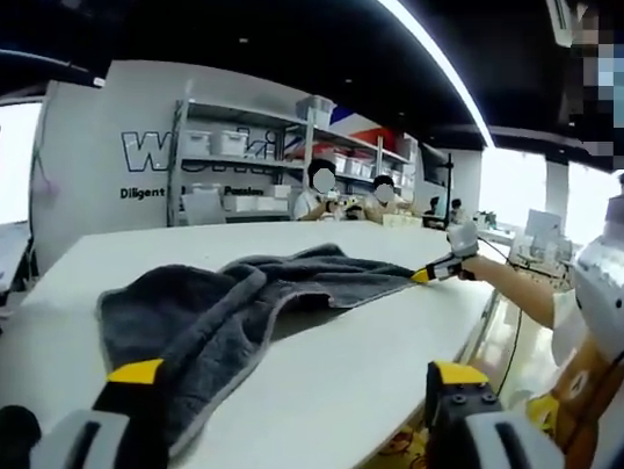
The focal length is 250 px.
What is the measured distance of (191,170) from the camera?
92.68 inches

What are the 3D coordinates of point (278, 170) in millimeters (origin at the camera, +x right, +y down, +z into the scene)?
(-433, -853, 3140)

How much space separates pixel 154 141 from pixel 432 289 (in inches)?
108.19

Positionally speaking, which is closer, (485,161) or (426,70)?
(426,70)

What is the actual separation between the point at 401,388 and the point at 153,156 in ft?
9.128

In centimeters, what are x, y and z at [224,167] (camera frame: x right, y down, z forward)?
(-99.5, -77.6, 261.0)

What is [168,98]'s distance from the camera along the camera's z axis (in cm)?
208.8

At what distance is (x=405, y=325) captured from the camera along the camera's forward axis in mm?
357

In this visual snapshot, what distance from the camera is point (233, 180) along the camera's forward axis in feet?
8.897

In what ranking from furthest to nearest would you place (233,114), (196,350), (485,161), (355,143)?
(485,161), (355,143), (233,114), (196,350)

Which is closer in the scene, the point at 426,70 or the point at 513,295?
the point at 513,295

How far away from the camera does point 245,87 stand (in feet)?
8.972

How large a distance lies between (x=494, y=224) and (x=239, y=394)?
4.512m

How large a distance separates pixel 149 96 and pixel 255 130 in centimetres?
149.9

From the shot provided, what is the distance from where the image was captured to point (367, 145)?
12.320 feet

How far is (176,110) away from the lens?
2.185 m

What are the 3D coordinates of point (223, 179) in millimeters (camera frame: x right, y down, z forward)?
(-1007, -641, 2623)

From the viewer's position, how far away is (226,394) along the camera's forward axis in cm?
19.0

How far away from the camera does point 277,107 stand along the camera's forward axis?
3104 mm

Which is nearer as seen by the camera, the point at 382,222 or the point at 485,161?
the point at 382,222

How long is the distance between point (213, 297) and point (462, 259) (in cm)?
52.1

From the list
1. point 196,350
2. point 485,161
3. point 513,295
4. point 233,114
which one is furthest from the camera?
point 485,161

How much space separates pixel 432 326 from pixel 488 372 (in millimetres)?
1571
